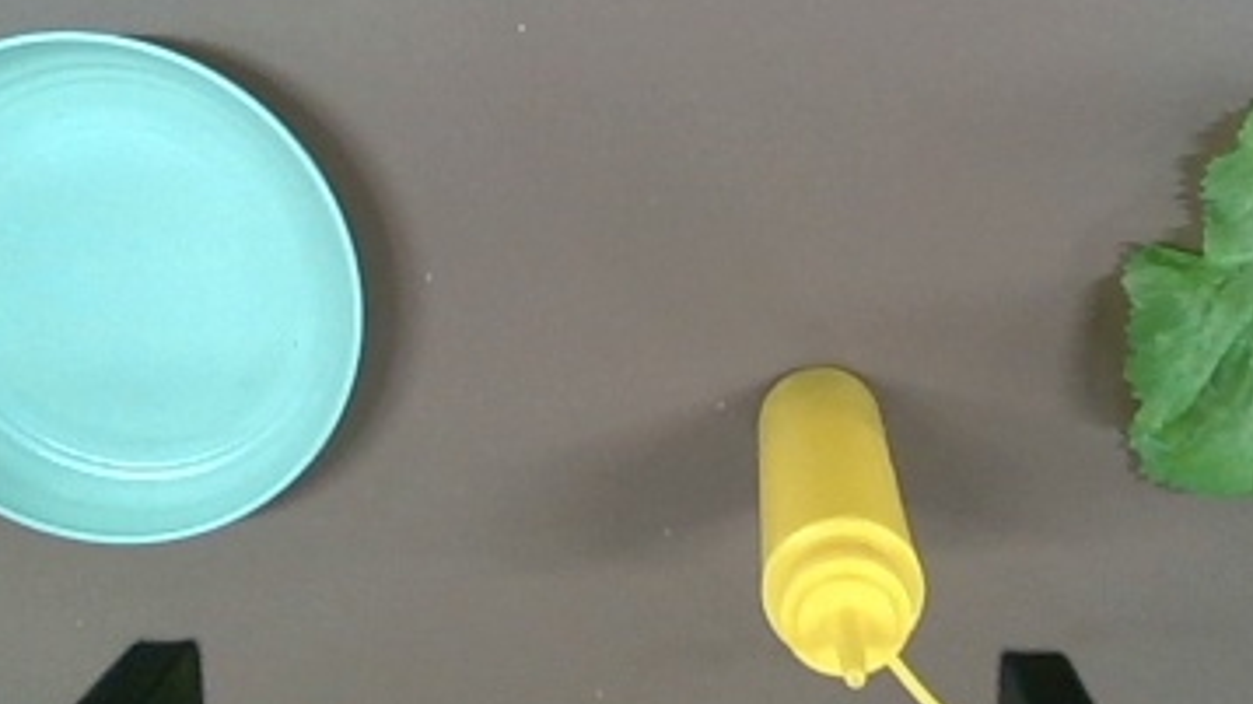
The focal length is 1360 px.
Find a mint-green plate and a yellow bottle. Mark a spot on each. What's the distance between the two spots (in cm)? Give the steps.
Mint-green plate: pixel (89, 253), depth ≈ 51.7 cm
Yellow bottle: pixel (845, 586), depth ≈ 37.9 cm
Difference in the image plane ≈ 28.8 cm
Depth difference = 51.7 - 37.9 = 13.8 cm
Straight-line distance = √(difference in the image plane² + depth difference²) = √(28.8² + 13.8²) = 31.9 cm
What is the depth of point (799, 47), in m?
0.496
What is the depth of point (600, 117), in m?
0.504
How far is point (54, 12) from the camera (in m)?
0.501
